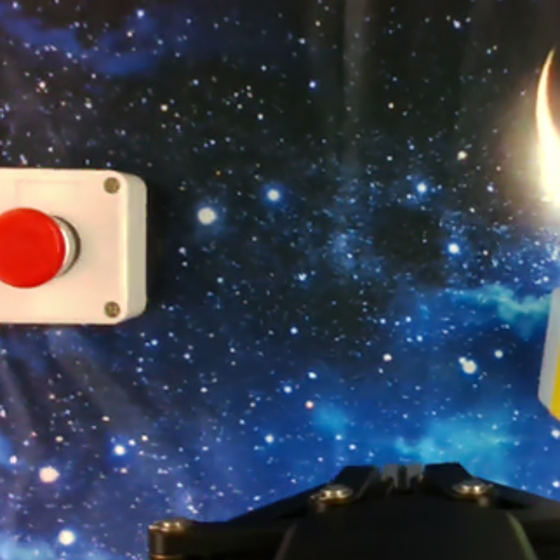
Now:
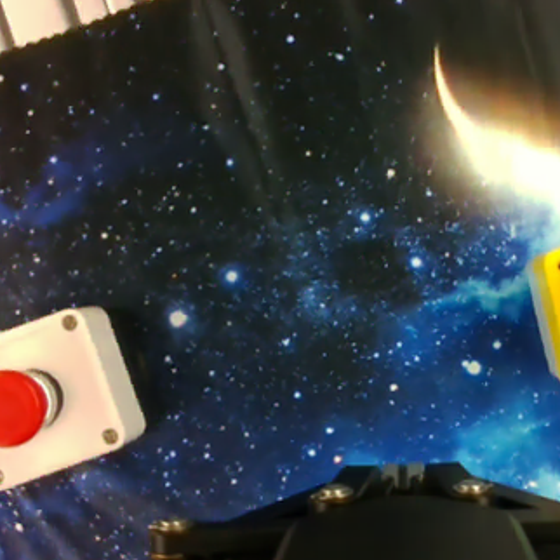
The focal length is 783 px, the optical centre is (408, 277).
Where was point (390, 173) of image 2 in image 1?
[461, 154]
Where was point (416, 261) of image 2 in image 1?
[454, 247]
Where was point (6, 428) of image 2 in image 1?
[17, 267]
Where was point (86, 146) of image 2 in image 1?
[177, 13]
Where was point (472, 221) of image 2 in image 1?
[520, 230]
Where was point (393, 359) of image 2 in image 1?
[398, 330]
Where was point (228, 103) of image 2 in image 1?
[334, 26]
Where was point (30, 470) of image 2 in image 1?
[21, 314]
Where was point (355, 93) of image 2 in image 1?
[458, 64]
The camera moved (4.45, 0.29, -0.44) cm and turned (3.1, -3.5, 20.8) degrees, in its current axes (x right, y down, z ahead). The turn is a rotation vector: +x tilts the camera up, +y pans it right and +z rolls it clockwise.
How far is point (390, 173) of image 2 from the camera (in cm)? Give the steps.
In image 1: (461, 154)
Lens distortion: small
Corrected for the turn = (461, 154) rotated by (-3.1, 3.5, -20.8) degrees = (468, 176)
Parallax in x = 468 - 390 = 78 px
Pixels from centre = 468 - 408 = 60 px
Depth = (focal length · move right - pixels from centre · move ahead) / parallax = (783 · 4.45 - 60 · (-0.44)) / 78 = (3484.35 - (-26.4)) / 78 = 3510.75 / 78 = 45.0 cm
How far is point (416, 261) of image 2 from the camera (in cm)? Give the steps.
In image 1: (454, 247)
Lens distortion: small
Corrected for the turn = (454, 247) rotated by (-3.1, 3.5, -20.8) degrees = (495, 265)
Parallax in x = 495 - 416 = 79 px
Pixels from centre = 495 - 408 = 87 px
Depth = (focal length · move right - pixels from centre · move ahead) / parallax = (783 · 4.45 - 87 · (-0.44)) / 79 = (3484.35 - (-38.28)) / 79 = 3522.63 / 79 = 44.6 cm
